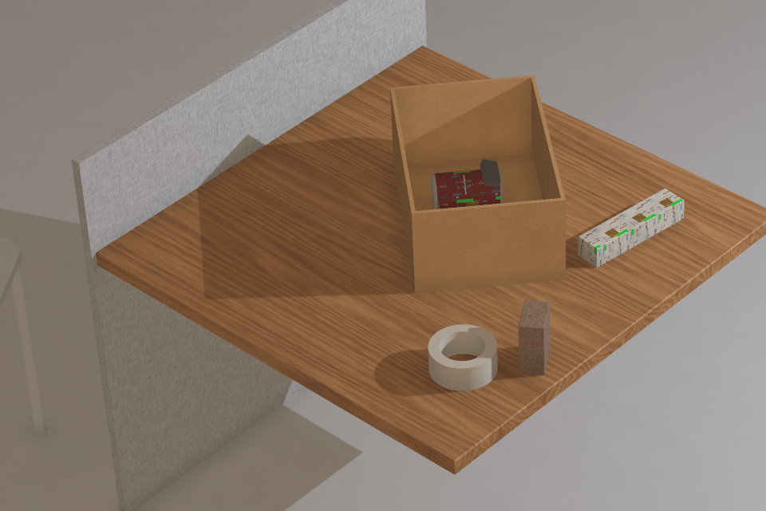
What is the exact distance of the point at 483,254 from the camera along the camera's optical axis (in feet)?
15.086

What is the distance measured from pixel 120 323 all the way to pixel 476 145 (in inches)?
28.37

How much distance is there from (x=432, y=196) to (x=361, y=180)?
5.86 inches

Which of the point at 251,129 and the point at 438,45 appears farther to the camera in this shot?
the point at 438,45

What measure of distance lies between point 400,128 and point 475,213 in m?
0.269

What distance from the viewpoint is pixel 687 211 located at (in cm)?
478.7

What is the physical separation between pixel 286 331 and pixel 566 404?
3.118ft

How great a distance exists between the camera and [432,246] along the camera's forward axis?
15.018ft

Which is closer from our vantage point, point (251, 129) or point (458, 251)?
point (458, 251)

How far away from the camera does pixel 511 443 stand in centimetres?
525.9

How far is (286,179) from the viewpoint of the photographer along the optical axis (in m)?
4.915

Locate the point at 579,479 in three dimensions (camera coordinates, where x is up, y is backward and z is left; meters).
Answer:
(-0.427, -5.169, -0.375)

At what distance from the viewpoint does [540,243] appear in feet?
15.076

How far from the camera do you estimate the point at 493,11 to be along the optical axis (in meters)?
6.487

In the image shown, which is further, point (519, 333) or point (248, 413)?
point (248, 413)

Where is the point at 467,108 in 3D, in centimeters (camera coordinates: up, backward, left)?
(26.3, -486.8, -15.3)

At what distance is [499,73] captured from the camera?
6275 millimetres
